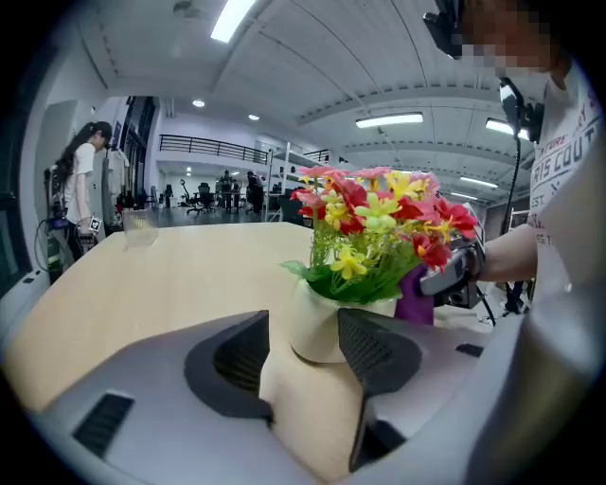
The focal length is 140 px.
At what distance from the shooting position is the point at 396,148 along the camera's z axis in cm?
309.7

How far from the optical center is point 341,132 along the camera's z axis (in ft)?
10.339

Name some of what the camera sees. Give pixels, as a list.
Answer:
- flower pot (314, 327)

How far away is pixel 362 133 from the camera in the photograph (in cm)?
300.1

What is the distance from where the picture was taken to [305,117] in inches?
105.94

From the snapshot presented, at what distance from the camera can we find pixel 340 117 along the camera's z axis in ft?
8.261

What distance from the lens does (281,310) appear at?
21.5 centimetres

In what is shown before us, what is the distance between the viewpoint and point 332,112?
2229 millimetres

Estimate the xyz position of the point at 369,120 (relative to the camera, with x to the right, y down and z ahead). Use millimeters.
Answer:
(1173, -2139, 1947)

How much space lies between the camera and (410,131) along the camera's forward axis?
7.585 feet

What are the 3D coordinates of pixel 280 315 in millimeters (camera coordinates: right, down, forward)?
(-34, 113, 202)
